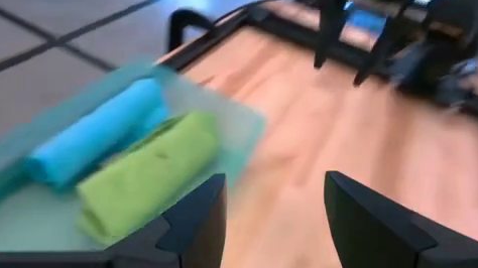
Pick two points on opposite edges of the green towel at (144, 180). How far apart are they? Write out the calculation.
True span ≈ 16.7 cm
Opposite edges: (81, 227), (215, 128)
Apparent span = √((215 − 81)² + (227 − 128)²) = 167 px
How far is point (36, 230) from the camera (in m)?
0.282
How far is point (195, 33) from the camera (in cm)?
61.0
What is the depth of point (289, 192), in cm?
37.9
